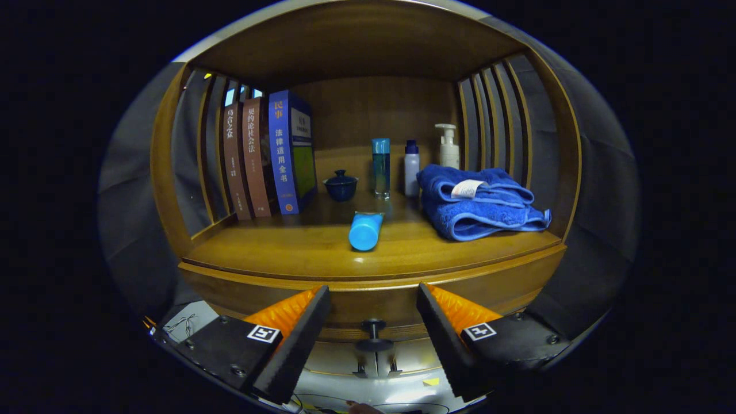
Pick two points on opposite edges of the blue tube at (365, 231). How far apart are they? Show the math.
True size ≈ 2.9 cm
Endpoints: (350, 228), (379, 234)
Apparent size = √((379 - 350)² + (234 - 228)²) = 30 px
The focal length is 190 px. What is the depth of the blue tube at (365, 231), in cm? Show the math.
Depth = focal length × true size / apparent size = 190 × 2.9 / 30 = 18.4 cm
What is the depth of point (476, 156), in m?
0.383
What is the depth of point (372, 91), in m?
0.376
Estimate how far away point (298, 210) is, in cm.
32.8
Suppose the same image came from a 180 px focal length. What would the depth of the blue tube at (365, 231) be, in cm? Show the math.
Depth = focal length × true size / apparent size = 180 × 2.9 / 30 = 17.4 cm
